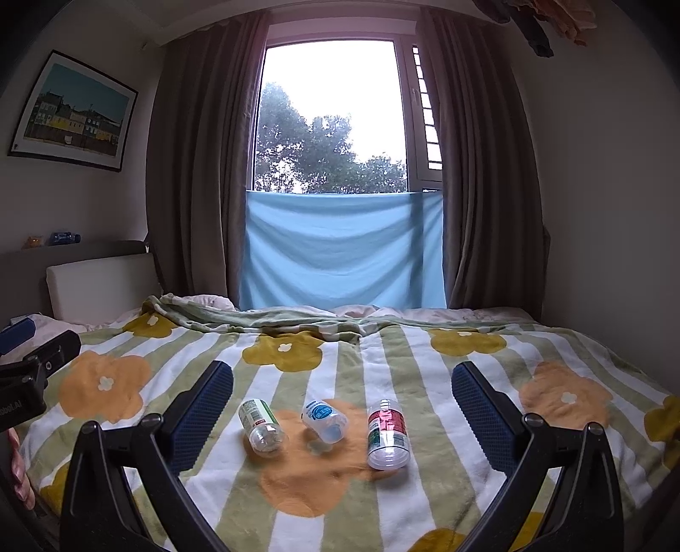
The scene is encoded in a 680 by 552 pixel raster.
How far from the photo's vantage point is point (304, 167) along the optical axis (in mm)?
1304

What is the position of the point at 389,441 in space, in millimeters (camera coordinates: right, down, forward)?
(72, 223, 334)

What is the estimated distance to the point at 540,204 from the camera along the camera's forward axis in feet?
3.320

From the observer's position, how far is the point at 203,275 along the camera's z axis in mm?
1133

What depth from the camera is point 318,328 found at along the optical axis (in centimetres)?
84.9

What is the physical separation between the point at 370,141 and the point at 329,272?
772 mm

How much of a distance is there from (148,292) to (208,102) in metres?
1.028

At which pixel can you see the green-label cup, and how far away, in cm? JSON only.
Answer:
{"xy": [260, 426], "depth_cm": 36.7}

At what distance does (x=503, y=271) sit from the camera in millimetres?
1151

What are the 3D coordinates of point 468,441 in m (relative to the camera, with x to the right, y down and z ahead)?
(0.226, 0.268, 0.364)

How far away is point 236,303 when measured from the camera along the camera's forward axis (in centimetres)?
128.1

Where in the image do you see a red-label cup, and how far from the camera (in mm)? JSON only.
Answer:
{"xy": [387, 433], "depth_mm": 352}

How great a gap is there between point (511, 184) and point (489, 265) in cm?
45.5

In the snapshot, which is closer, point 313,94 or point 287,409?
point 287,409

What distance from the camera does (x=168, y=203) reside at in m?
1.094

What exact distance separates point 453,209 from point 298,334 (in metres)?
0.912

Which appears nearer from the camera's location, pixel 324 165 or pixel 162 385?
pixel 162 385

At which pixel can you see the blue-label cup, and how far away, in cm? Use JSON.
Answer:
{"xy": [325, 421], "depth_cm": 39.7}

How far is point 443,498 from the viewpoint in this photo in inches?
10.02

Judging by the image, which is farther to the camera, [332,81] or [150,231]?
[332,81]
